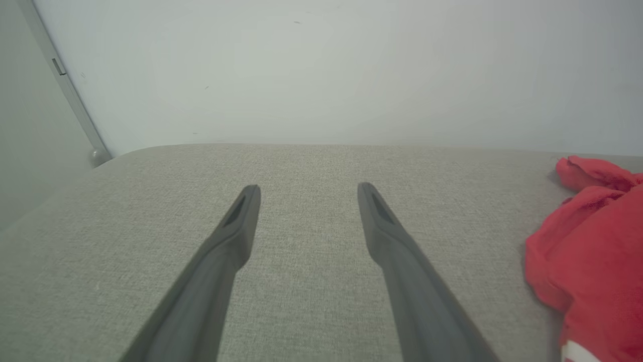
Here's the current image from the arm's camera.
please estimate depth for the spot at (325, 73)
Round it. Answer: 20 inches
Which is nearer to the camera, would you say: the pale wall at (321, 71) or the spot at (121, 328)? Answer: the spot at (121, 328)
Estimate the true distance between the spot at (426, 38) and the spot at (325, 73). Round it. Answer: 8 inches
If I'm looking through this camera, how far away is the spot at (494, 175)? Round it. Answer: 11 inches
